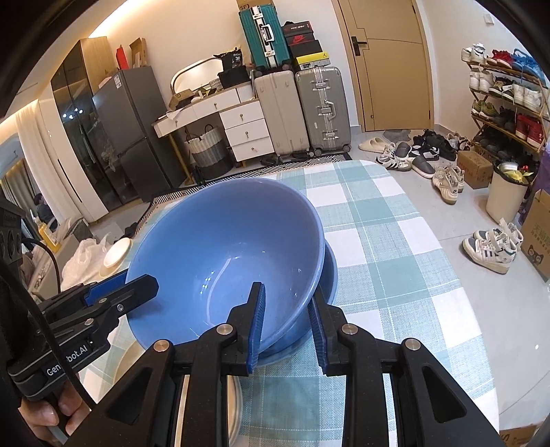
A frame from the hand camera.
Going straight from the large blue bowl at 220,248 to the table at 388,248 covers 26.8 cm.
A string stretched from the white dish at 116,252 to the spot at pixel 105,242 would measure 32.9 cm.
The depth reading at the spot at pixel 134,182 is 201.8 cm.
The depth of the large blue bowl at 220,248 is 21.4 cm.
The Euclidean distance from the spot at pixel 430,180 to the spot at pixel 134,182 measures 302.0 cm.
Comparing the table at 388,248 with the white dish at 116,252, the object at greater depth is the white dish.
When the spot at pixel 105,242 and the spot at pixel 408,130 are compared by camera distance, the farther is the spot at pixel 408,130.
